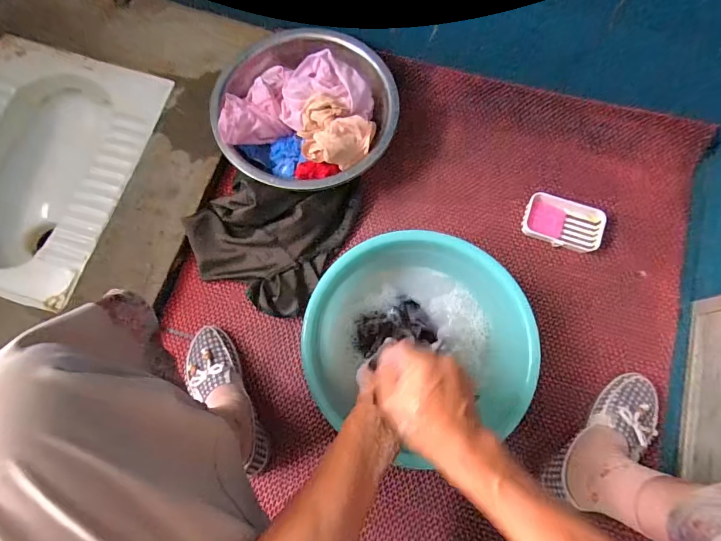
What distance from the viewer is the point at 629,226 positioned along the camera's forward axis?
0.731 m

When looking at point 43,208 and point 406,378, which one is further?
point 43,208

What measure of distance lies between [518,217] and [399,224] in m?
0.217

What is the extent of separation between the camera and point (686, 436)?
64.7 cm

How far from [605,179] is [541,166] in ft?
0.353

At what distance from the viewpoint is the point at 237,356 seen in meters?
0.677

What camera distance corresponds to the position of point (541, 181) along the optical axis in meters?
0.780

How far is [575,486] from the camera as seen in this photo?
568 mm

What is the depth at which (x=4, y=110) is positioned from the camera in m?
0.746

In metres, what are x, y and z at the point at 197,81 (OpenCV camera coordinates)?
(-0.314, -0.362, 0.770)

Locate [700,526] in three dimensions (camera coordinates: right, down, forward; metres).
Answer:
(0.331, 0.250, 0.417)

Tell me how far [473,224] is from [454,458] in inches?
19.54

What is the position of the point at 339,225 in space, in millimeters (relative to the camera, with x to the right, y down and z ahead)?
(-38, -81, 730)

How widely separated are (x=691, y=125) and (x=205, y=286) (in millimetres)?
892

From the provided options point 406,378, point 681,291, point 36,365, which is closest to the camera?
point 36,365

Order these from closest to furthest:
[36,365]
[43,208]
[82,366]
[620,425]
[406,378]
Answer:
[36,365], [82,366], [406,378], [620,425], [43,208]

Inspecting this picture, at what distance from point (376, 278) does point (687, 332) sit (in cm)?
51.7

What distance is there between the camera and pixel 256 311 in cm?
70.8

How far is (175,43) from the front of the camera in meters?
0.874

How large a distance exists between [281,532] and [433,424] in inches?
5.85

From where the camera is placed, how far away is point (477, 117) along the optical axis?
31.71 inches

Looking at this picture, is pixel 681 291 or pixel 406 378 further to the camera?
pixel 681 291
